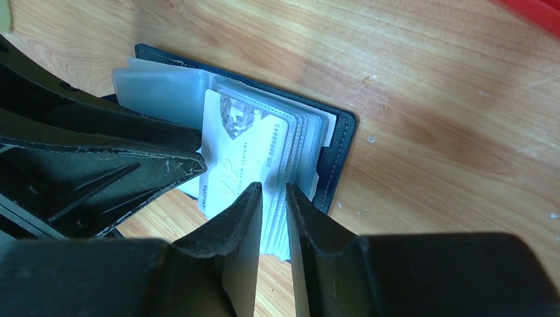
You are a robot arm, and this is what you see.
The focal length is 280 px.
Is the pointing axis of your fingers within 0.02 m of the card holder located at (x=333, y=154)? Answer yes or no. no
